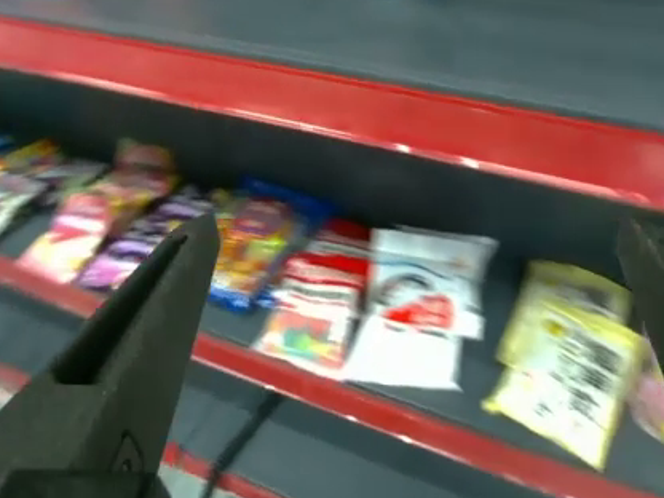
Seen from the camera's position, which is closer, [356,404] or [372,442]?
[356,404]

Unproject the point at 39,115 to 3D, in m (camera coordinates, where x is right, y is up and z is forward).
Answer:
(-0.587, 0.269, 1.118)

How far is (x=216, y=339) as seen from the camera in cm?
73.4

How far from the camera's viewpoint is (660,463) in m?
0.559

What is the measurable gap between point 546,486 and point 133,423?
628 millimetres

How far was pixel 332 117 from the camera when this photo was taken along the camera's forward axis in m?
0.357

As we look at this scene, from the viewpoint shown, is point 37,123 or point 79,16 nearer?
point 79,16

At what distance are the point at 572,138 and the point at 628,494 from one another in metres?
0.460

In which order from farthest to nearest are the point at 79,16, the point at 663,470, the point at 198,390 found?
the point at 198,390, the point at 663,470, the point at 79,16

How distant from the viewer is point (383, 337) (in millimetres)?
676

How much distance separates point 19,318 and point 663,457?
1.384 m

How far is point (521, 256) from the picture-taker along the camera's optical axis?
31.00 inches

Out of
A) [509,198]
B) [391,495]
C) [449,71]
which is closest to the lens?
[449,71]

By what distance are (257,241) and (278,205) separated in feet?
0.284

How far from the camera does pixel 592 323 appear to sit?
661mm

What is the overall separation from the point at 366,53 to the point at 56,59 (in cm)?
26.7

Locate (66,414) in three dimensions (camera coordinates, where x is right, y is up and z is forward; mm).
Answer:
(-37, -23, 76)

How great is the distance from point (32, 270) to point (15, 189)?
0.198m

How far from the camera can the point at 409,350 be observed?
664mm

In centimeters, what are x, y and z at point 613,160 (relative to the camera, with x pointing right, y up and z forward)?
(16.1, 5.1, 28.8)

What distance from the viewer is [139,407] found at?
0.293ft

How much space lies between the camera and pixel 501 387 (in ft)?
2.039
